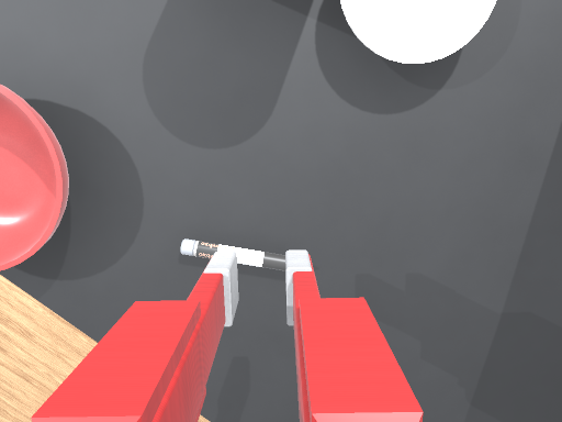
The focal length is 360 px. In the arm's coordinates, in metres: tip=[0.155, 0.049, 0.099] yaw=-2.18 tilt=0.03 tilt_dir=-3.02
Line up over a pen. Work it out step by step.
Pen: pixel (243, 254)
Where the gripper would land: (266, 228)
Error right in the image ≈ -0.015 m
Error up in the image ≈ -0.014 m
Image right, in the arm's axes = (cos(yaw), sin(yaw)) = (cos(-2.18), sin(-2.18)) = (-0.572, -0.820)
Image up, in the arm's axes = (-sin(yaw), cos(yaw)) = (0.820, -0.572)
Move = error right × image right + error up × image up = -0.015 × (-0.572, -0.820) + (-0.014) × (0.820, -0.572) = (-0.003, 0.020) m
New position = tip + move = (0.155, 0.049) + (-0.003, 0.020) = (0.152, 0.069) m
Distance to move = √((-0.003)² + 0.020²) = 0.02022 m
Lined up before the move (within 0.02 m)? 0.02022 ≥ 0.02, so no
